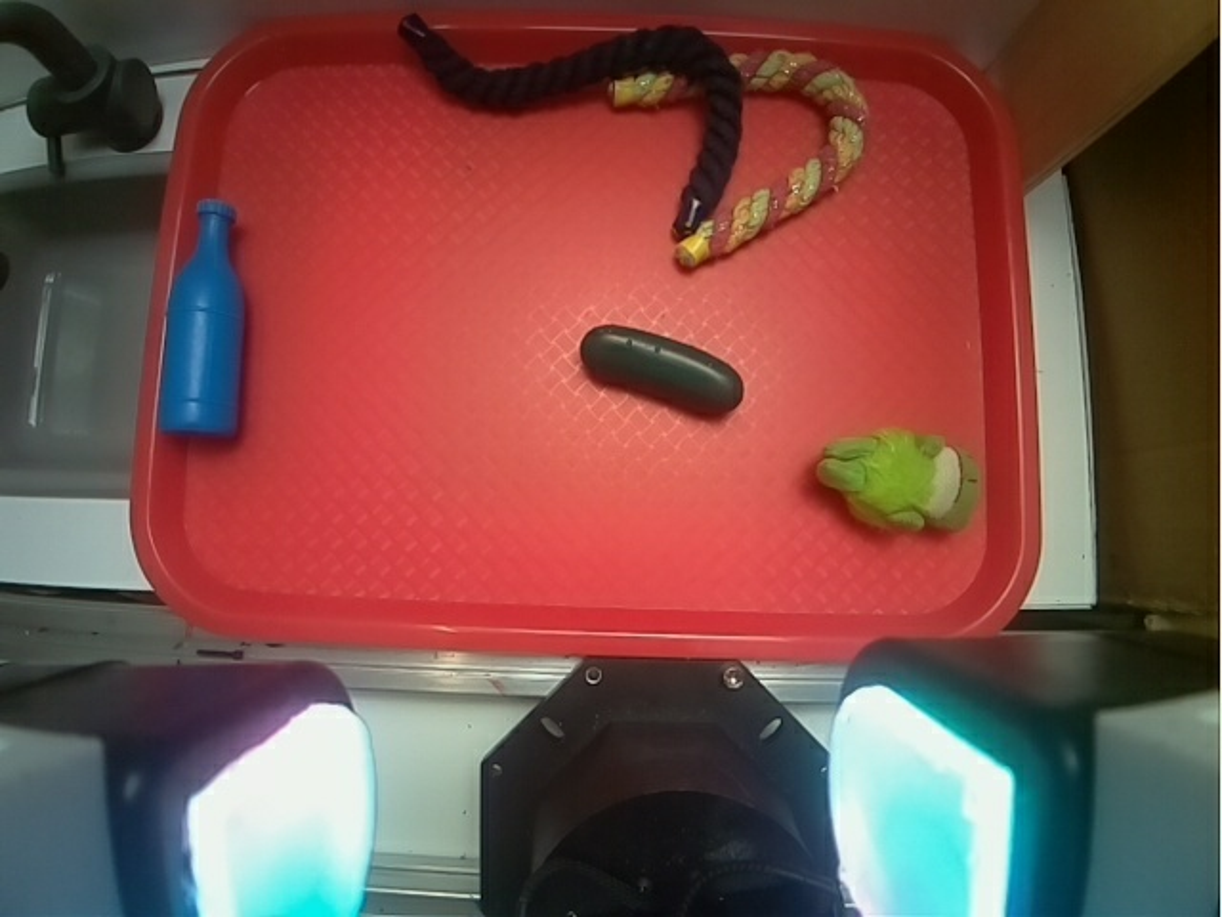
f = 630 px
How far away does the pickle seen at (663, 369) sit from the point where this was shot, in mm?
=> 281 mm
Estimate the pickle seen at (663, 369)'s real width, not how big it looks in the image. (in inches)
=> 1.1 in
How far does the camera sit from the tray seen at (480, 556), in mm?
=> 295 mm
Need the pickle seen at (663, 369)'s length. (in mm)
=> 76 mm
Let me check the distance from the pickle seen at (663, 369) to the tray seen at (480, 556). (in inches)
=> 4.7 in
